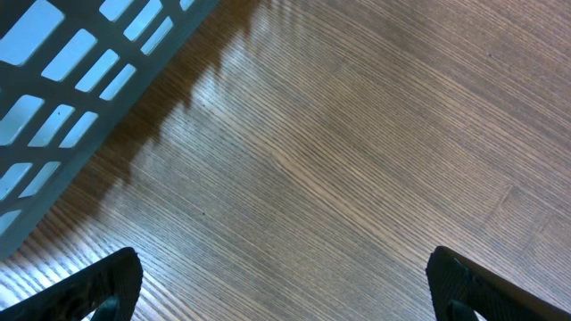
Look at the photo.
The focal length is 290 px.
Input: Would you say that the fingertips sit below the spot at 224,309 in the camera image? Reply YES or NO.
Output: NO
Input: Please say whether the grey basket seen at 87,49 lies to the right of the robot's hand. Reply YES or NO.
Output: NO
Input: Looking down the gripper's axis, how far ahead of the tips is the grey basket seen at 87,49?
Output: 7.4 cm
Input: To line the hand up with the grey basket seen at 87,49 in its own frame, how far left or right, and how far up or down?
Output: left 9.3 cm, up 6.0 cm
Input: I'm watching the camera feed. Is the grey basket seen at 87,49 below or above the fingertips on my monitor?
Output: above
